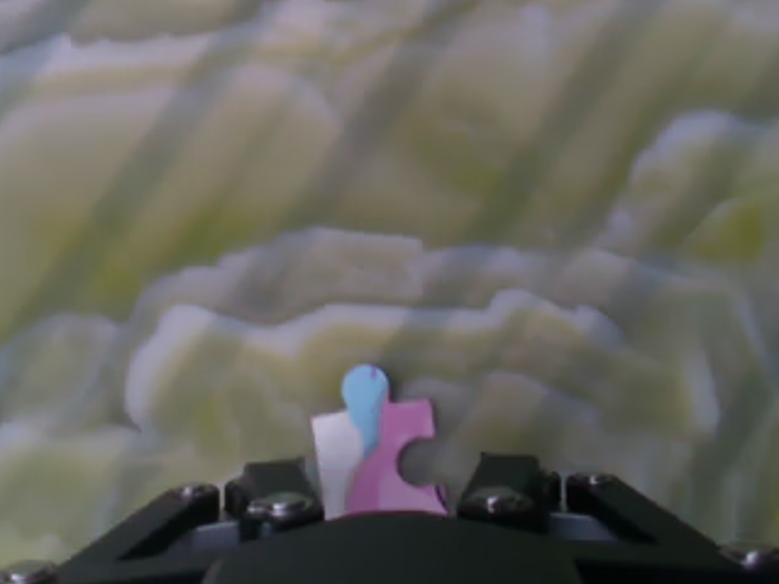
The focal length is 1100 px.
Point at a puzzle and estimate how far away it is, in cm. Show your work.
Location: (362, 433)
Edge pixels: (315, 451), (433, 435)
Size in pixels = √((433 - 315)² + (451 - 435)²) = 119 px
Actual size ≈ 3.0 cm
Depth = focal length · actual size / size in pixels = 1100 · 3.0 / 119 = 27.7 cm
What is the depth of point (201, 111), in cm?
27.6
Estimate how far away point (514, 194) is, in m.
0.28
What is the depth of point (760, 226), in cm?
28.2
